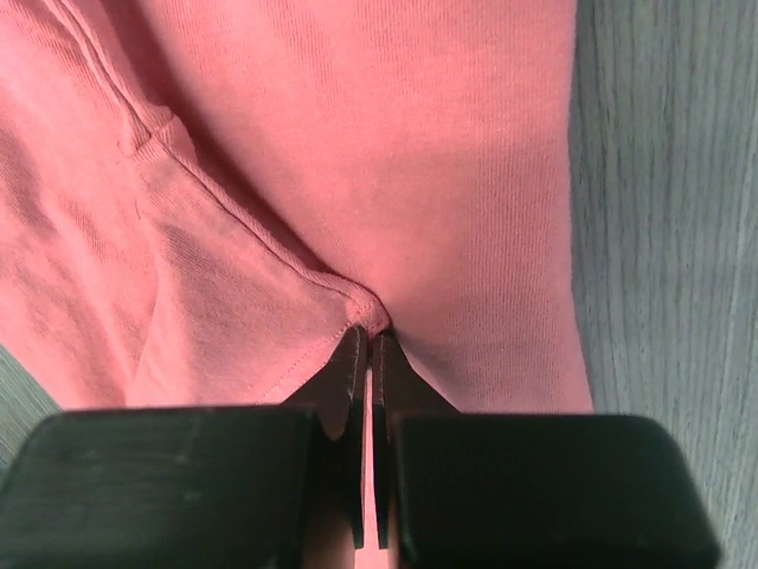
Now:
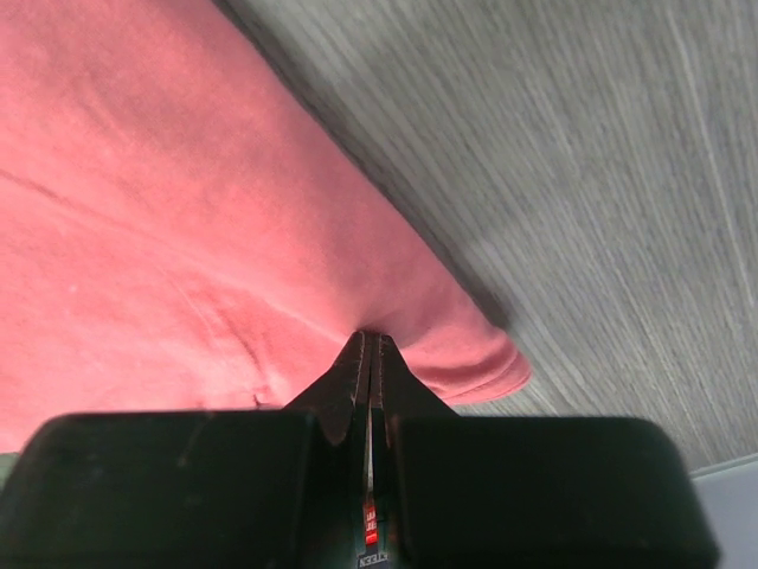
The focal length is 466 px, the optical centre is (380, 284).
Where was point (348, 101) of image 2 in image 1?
hidden
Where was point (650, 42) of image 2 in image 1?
out of view
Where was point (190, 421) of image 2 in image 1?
on the gripper
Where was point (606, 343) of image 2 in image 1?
out of view
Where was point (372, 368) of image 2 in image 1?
on the gripper
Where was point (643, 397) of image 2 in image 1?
out of view
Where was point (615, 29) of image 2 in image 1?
out of view
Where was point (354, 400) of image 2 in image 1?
on the gripper
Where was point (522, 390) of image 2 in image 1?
out of view
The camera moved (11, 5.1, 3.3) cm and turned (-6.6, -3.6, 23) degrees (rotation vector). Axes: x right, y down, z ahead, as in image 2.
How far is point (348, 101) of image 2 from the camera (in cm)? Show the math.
Match in image 1: hidden, so can't triangulate
Depth ≈ 13.0 cm
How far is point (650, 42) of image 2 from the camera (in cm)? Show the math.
Match in image 1: out of view, so can't triangulate
Depth ≈ 12.1 cm
